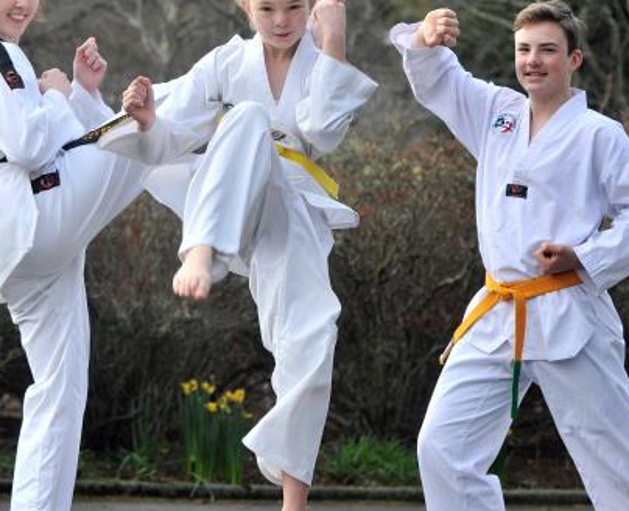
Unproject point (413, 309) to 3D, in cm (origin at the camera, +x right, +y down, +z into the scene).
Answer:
(63, 34, 1178)

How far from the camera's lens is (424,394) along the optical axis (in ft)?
39.1

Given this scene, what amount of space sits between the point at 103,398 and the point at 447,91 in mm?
5292

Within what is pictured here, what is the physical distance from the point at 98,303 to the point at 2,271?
467cm

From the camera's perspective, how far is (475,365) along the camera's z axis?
6427mm

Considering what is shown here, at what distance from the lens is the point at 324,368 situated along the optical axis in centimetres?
638

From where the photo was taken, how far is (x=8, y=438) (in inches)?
464

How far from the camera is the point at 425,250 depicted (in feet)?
38.7

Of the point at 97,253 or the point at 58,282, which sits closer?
the point at 58,282

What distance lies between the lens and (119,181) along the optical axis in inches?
264

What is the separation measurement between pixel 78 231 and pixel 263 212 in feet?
2.24

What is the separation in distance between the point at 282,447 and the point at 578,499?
5.16 m

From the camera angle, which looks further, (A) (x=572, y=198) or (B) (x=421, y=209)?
(B) (x=421, y=209)

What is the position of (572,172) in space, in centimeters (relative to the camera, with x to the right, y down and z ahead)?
(88, -28, 632)

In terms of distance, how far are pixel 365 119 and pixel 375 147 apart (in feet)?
28.7

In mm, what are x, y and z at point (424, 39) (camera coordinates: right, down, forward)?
(384, -755, 6477)

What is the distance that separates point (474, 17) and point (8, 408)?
15.8 metres

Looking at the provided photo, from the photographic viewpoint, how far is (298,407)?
6.39 metres

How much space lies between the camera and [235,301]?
11.4m

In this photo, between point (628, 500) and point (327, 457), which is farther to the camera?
point (327, 457)

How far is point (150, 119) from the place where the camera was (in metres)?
6.34
